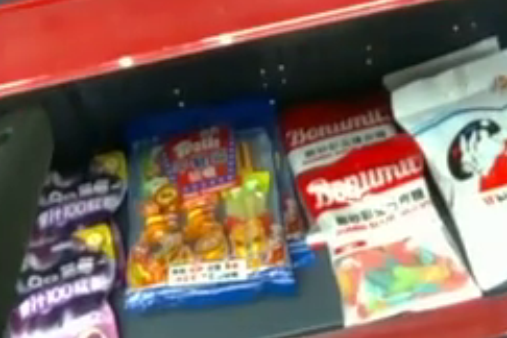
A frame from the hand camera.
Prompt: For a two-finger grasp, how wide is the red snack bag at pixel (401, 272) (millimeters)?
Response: 107 mm

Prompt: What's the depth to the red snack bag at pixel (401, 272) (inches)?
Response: 25.1 in

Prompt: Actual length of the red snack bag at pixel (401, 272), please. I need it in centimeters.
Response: 16.4 cm

